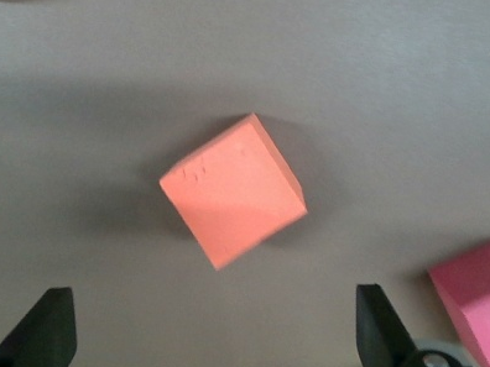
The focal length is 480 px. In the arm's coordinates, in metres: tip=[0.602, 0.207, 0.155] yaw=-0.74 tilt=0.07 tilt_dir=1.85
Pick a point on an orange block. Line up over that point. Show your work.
Orange block: pixel (235, 190)
Going straight down, the gripper lands at: (237, 212)
Error right in the image ≈ -0.002 m
Error up in the image ≈ 0.012 m
Image right, in the arm's axes = (cos(yaw), sin(yaw)) = (cos(-0.74), sin(-0.74)) = (0.738, -0.674)
Image up, in the arm's axes = (-sin(yaw), cos(yaw)) = (0.674, 0.738)
Move = error right · image right + error up · image up = -0.002 · (0.738, -0.674) + 0.012 · (0.674, 0.738) = (0.007, 0.010) m
Target = tip + move = (0.602, 0.207) + (0.007, 0.010) = (0.609, 0.217) m
Distance to move = √(0.007² + 0.010²) = 0.012 m
Already lined up (within 0.02 m)? 0.012 < 0.02, so yes
